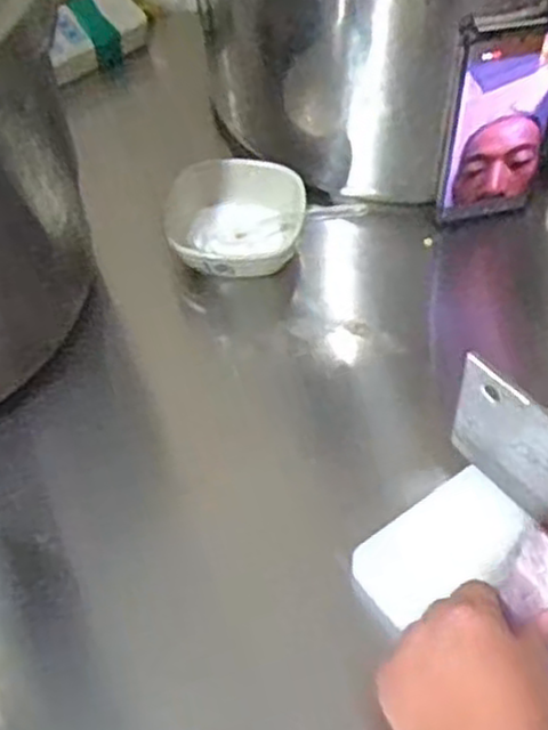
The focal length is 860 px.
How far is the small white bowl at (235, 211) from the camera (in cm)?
64.5
